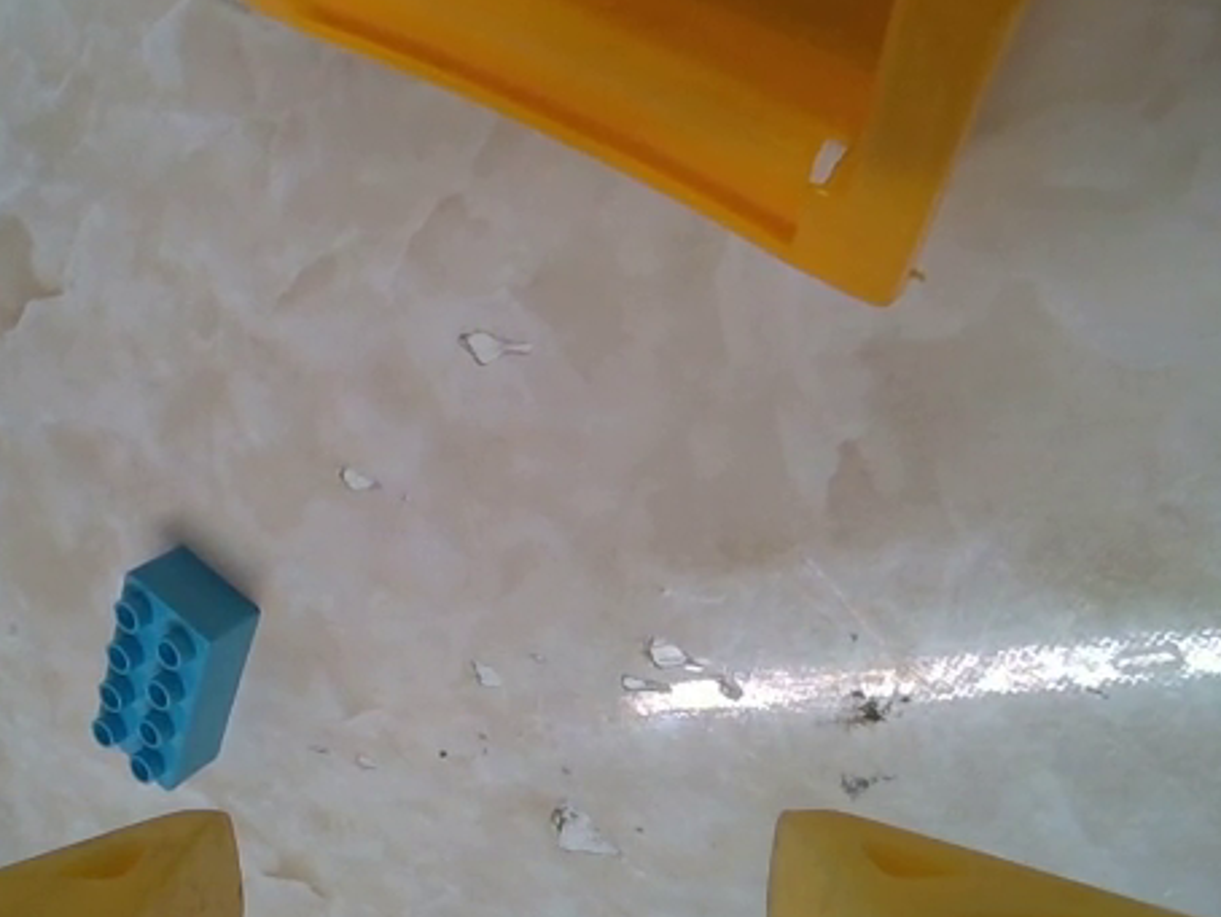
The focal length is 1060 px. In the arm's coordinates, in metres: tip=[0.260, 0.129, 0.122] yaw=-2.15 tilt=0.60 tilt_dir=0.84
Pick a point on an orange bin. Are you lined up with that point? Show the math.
Orange bin: at (757, 6)
Spot straight below the gripper: (866, 473)
Offset right in the image ~ -0.024 m
Offset up in the image ~ 0.075 m
Image right, in the arm's axes = (cos(yaw), sin(yaw)) = (cos(-2.15), sin(-2.15)) = (-0.547, -0.837)
Image up, in the arm's axes = (-sin(yaw), cos(yaw)) = (0.837, -0.547)
Move = offset right * image right + offset up * image up = -0.024 * (-0.547, -0.837) + 0.075 * (0.837, -0.547) = (0.076, -0.021) m
Target = tip + move = (0.260, 0.129) + (0.076, -0.021) = (0.336, 0.108) m
Length of the move = sqrt(0.076**2 + (-0.021)**2) = 0.079 m
Lined up (within 0.02 m)? 0.079 >= 0.02, so no
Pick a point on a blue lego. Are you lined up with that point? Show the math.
Blue lego: at (184, 625)
Spot straight below the gripper: (866, 473)
Offset right in the image ~ -0.160 m
Offset up in the image ~ -0.068 m
Image right, in the arm's axes = (cos(yaw), sin(yaw)) = (cos(-2.15), sin(-2.15)) = (-0.547, -0.837)
Image up, in the arm's axes = (-sin(yaw), cos(yaw)) = (0.837, -0.547)
Move = offset right * image right + offset up * image up = -0.160 * (-0.547, -0.837) + (-0.068) * (0.837, -0.547) = (0.031, 0.171) m
Target = tip + move = (0.260, 0.129) + (0.031, 0.171) = (0.291, 0.300) m
Length of the move = sqrt(0.031**2 + 0.171**2) = 0.174 m
Lined up (within 0.02 m)? 0.174 >= 0.02, so no
